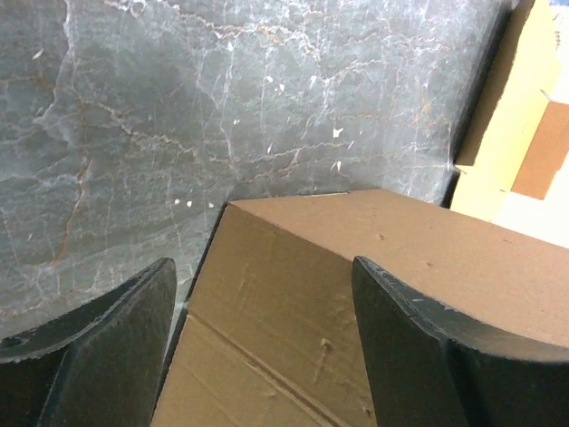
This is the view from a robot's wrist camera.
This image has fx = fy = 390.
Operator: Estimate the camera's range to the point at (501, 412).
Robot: Approx. 5.6 centimeters
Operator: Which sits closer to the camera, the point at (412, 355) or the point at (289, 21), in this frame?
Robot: The point at (412, 355)
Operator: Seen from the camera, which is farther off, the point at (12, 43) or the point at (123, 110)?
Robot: The point at (123, 110)
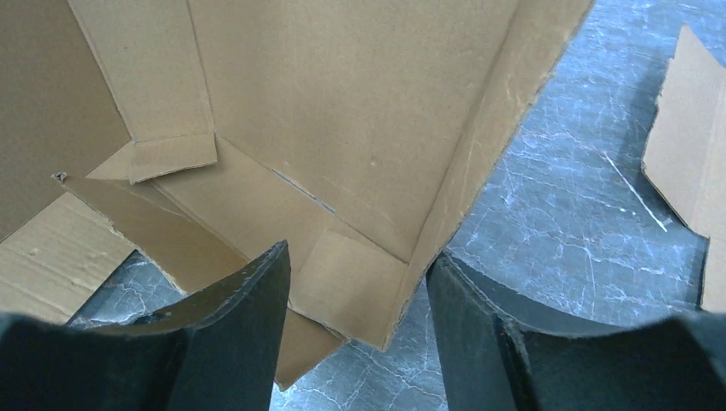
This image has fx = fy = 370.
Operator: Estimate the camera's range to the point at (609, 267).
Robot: Approx. 23.0 centimeters
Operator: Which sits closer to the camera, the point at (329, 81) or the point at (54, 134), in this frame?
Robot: The point at (329, 81)
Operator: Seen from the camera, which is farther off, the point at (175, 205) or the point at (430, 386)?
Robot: The point at (175, 205)
